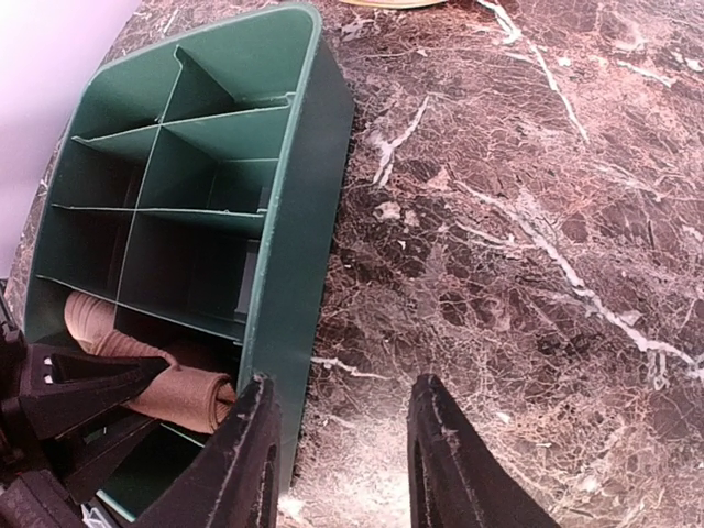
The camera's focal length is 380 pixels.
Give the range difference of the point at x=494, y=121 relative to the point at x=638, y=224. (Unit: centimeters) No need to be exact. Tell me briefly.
Looks like 4 centimeters.
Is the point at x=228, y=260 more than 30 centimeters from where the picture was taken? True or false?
False
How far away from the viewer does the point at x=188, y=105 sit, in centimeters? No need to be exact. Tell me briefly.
Depth: 23 centimeters.
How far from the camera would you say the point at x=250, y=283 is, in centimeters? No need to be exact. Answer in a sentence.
The depth is 25 centimeters.
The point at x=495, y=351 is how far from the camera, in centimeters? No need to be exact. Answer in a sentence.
That's 19 centimeters.
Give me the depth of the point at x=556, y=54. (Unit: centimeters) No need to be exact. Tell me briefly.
20 centimeters from the camera.
